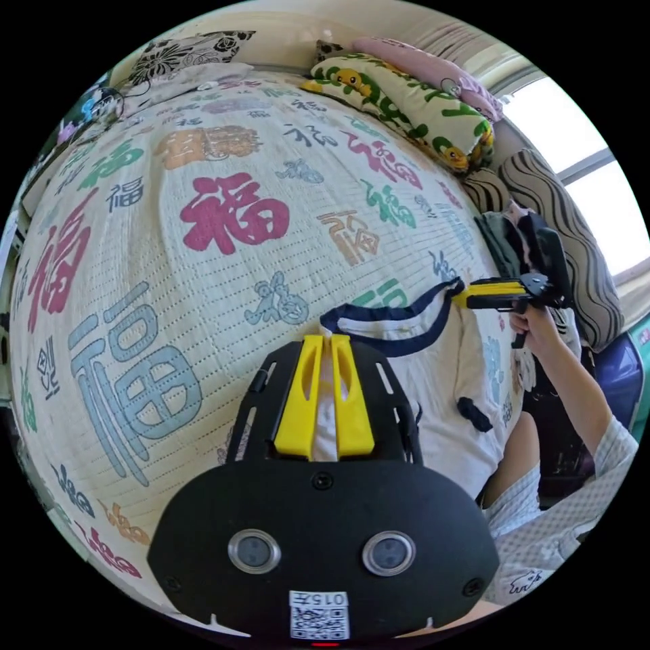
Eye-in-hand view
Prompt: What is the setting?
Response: A bed with a patterned bedspread, next to a window.

Prompt: What is the distance between the camera and the patterned bedspread at pixel x=223, y=217? No need to be exact. Answer in a sentence.
Response: Seen from the camera, the patterned bedspread at pixel x=223, y=217 lies at a depth of 6 inches.

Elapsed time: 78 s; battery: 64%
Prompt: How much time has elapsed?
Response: 78 seconds

Prompt: How much more remote from the camera is the white t-shirt at pixel x=447, y=379 than the surface at x=239, y=355? No need to be exact. Answer in a sentence.
Response: The distance from the camera to the white t-shirt at pixel x=447, y=379 exceeds that to the surface at x=239, y=355 by 3 inches.

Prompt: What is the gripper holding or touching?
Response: A white garment with dark trim

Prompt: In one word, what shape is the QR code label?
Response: Rectangular

